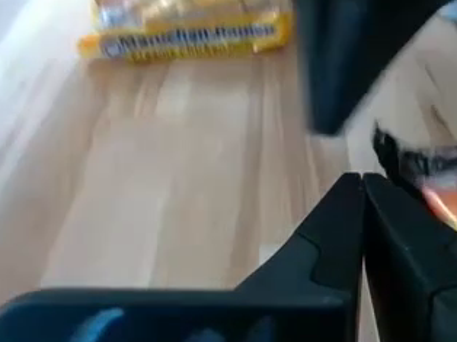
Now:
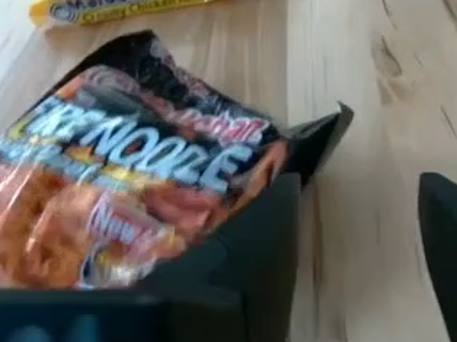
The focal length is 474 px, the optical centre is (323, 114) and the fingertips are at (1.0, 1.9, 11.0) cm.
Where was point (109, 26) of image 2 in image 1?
[158, 66]
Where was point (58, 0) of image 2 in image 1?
[112, 36]
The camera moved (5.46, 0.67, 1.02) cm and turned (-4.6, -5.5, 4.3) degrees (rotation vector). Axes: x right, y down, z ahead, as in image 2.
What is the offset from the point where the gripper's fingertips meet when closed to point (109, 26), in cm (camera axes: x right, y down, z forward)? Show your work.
Same point in image 1: (158, 66)
Lens distortion: small
Corrected for the turn = (158, 66) rotated by (4.6, 5.5, -4.3) degrees = (202, 40)
Parallax in x = 202 - 109 = 93 px
Pixels from centre = 202 - 323 = -121 px
Depth = (focal length * move right - pixels from centre * move ahead) / parallax = (474 * 5.46 - (-121) * 1.02) / 93 = (2588.04 - (-123.42)) / 93 = 2711.46 / 93 = 29.2 cm
Right of the camera = (x - centre x) * depth / focal length = (109 - 323) * 29.2 / 474 = -13.2 cm
Down from the camera = (y - centre y) * depth / focal length = (26 - 114) * 29.2 / 474 = -5.4 cm
Offset = (right, down, depth) - fingertips = (-13.2, -5.4, 29.2) - (1.0, 1.9, 11.0) = (-14.2, -7.3, 18.2) cm
Between the fingers? no
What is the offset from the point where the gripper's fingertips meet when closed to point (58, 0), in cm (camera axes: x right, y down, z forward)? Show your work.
Same point in image 1: (112, 36)
Lens distortion: small
Corrected for the turn = (112, 36) rotated by (4.6, 5.5, -4.3) degrees = (155, 14)
Parallax in x = 155 - 58 = 97 px
Pixels from centre = 155 - 323 = -168 px
Depth = (focal length * move right - pixels from centre * move ahead) / parallax = (474 * 5.46 - (-168) * 1.02) / 97 = (2588.04 - (-171.36)) / 97 = 2759.4 / 97 = 28.4 cm
Right of the camera ~ -16.0 cm
Down from the camera ~ -6.9 cm
Offset = (right, down, depth) - fingertips = (-16.0, -6.9, 28.4) - (1.0, 1.9, 11.0) = (-17.0, -8.8, 17.4) cm
Between the fingers? no
